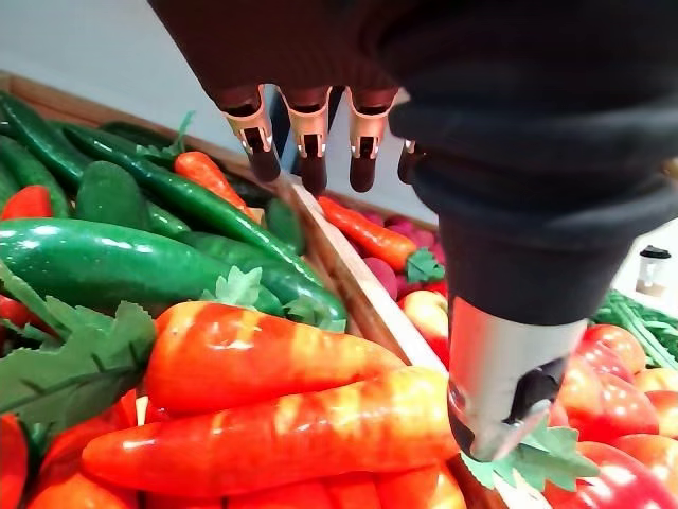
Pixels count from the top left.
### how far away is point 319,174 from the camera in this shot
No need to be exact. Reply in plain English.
Its depth is about 196 millimeters.

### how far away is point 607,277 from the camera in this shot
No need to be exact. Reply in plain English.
The camera is 62 millimeters from point 607,277.

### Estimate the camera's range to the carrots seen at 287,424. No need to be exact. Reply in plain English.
126 millimeters from the camera.

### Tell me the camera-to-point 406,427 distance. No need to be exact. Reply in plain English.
Looks like 135 millimeters.

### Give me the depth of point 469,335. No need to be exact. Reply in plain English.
Roughly 77 millimeters.

